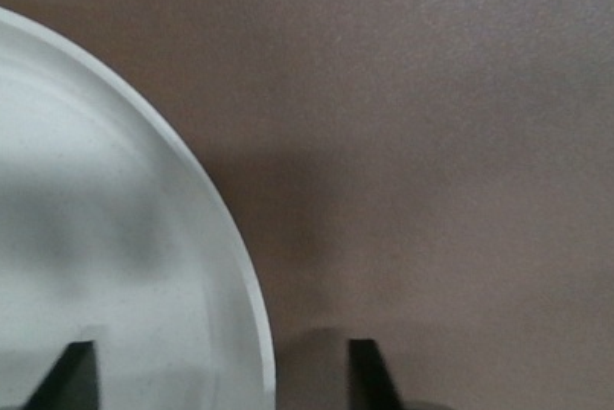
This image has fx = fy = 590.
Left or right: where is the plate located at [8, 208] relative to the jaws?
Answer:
left
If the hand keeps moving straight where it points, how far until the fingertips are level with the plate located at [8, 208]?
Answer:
0.8 cm
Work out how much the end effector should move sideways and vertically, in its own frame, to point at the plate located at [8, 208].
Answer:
left: 6.1 cm, up: 4.2 cm
